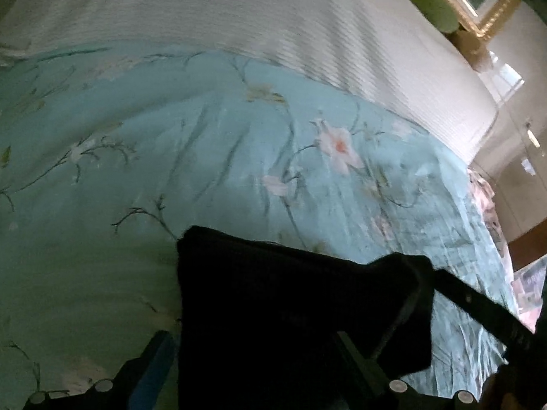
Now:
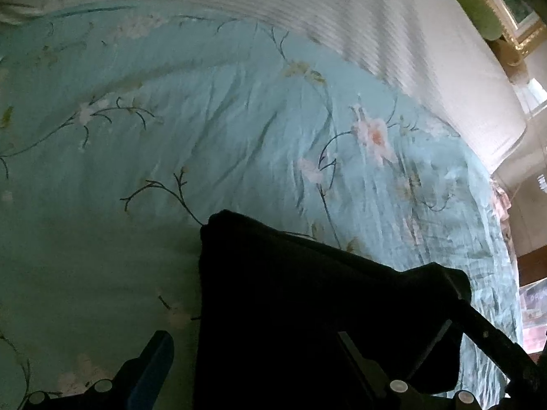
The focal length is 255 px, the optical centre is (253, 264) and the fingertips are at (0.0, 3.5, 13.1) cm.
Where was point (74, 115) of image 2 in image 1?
[66, 154]
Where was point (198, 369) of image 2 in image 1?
[183, 362]
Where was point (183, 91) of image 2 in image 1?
[158, 126]
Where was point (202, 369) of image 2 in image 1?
[187, 361]
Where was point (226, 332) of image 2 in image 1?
[205, 328]
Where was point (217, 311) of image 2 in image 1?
[196, 311]
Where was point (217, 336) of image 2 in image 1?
[197, 332]
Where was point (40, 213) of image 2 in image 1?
[41, 239]
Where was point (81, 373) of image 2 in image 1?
[84, 373]
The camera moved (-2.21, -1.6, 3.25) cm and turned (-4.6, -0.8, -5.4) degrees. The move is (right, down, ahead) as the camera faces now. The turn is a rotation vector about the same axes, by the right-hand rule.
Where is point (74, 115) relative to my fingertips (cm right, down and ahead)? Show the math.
In image 1: (66, 154)
Lens distortion: too large to triangulate
Estimated depth ~ 17.8 cm
Right of the camera ~ -18.2 cm
Down from the camera ~ -15.2 cm
Offset = (right, down, depth) - fingertips = (-18.2, -15.2, 17.8) - (0.0, 3.5, 13.1) = (-18.2, -18.7, 4.7) cm
Between the fingers? no
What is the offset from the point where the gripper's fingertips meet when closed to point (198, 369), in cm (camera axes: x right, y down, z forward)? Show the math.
In image 1: (183, 362)
Lens distortion: small
Corrected for the turn = (183, 362) rotated by (4.6, 0.8, 5.4) degrees = (181, 332)
Disparity in y = 332 - 369 = -37 px
Pixels from centre = 332 - 264 = 68 px
Depth = (focal length * move down - pixels from centre * move ahead) / disparity = (255 * (-1.6) - 68 * 3.25) / (-37) = (-408 - 221) / (-37) = -629 / (-37) = 17.0 cm
Right of the camera ~ -4.0 cm
Down from the camera ~ 7.6 cm
Offset = (right, down, depth) - fingertips = (-4.0, 7.6, 17.0) - (0.0, 3.5, 13.1) = (-4.0, 4.1, 3.9) cm
Between the fingers? no
